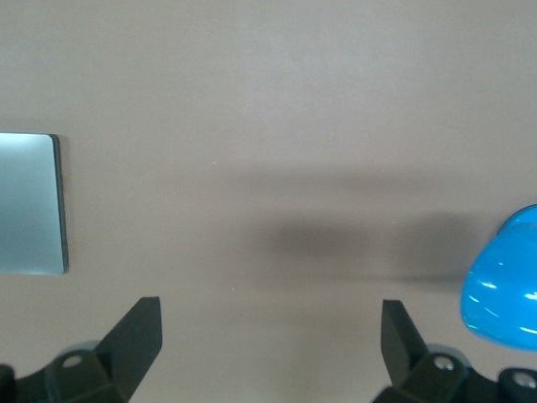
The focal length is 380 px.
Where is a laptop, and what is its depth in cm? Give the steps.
Pixel: (27, 243)
Opposite edges: (27, 134), (27, 273)
Span in the image = 273 - 134 = 139 px
Actual span ≈ 21.0 cm
Depth = focal length × actual span / span in the image = 380 × 21.0 / 139 = 57.4 cm
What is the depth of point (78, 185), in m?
0.55
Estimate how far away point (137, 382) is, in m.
0.13
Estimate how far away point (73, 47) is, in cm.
51.3
